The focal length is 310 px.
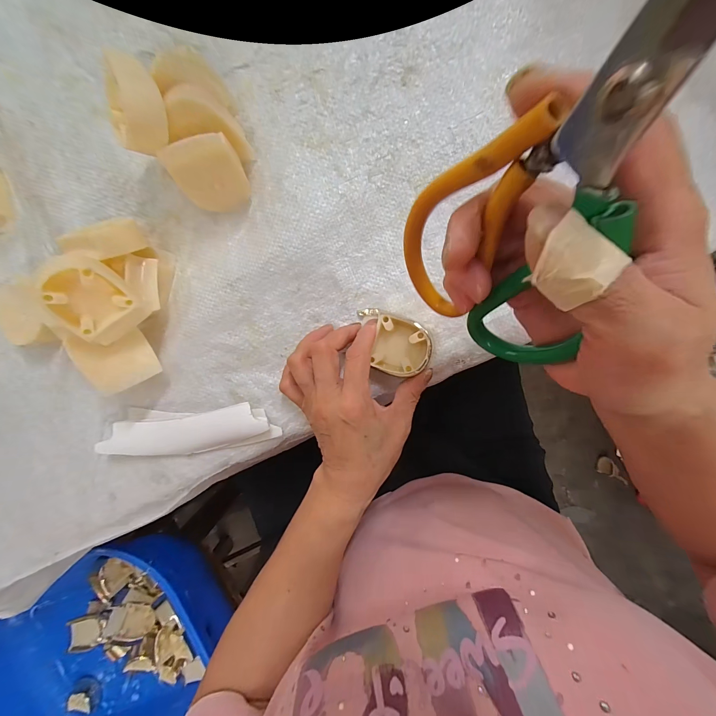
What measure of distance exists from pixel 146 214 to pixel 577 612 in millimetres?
420

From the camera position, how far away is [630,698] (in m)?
0.132

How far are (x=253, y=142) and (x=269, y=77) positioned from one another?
52 millimetres

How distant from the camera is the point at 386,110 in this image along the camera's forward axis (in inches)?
9.90

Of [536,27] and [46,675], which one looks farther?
[46,675]

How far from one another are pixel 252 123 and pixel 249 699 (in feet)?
1.417

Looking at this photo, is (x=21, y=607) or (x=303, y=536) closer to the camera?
(x=303, y=536)

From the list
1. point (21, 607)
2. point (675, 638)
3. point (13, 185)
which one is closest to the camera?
point (675, 638)

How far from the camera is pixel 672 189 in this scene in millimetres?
91

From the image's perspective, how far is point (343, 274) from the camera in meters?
0.259

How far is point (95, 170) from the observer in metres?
0.274

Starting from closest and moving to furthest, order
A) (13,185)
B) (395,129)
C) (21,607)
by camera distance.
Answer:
(395,129) → (13,185) → (21,607)

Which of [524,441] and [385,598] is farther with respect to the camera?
[524,441]

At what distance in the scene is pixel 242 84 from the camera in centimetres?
26.0

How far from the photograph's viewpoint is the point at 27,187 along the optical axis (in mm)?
281

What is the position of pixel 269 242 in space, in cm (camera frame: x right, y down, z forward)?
(-7.4, -9.7, 25.7)

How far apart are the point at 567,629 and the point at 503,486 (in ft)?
0.602

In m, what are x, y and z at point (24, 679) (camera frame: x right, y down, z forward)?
(-0.637, 0.613, 0.585)

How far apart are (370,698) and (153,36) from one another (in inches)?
19.68

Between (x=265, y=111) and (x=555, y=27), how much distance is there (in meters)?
0.235

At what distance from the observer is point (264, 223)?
0.851 feet

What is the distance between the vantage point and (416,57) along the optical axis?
246 millimetres

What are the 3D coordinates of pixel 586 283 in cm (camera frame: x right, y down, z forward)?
(6.9, -2.3, 9.3)
